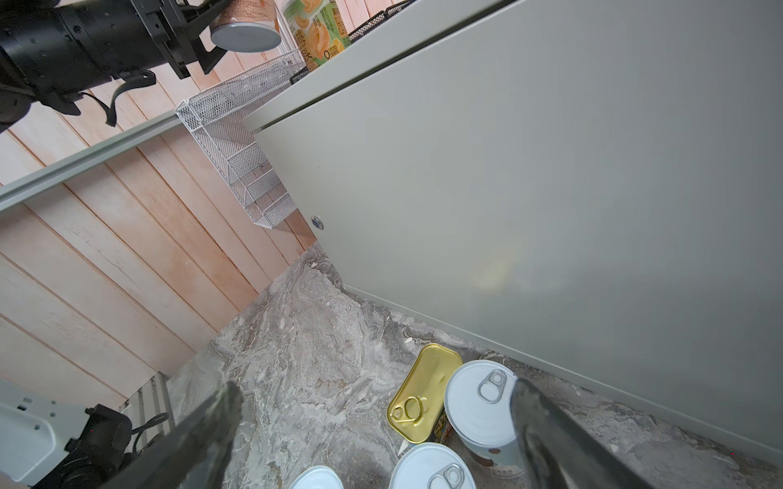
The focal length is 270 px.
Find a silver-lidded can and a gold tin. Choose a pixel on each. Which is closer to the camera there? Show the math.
Silver-lidded can: pixel (430, 467), depth ≈ 23.5 cm
Gold tin: pixel (414, 413), depth ≈ 28.7 cm
Compare the depths: 23.5 < 28.7
Closer to the camera: silver-lidded can
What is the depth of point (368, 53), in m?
0.204
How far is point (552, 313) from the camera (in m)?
0.247
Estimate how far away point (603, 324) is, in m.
0.220
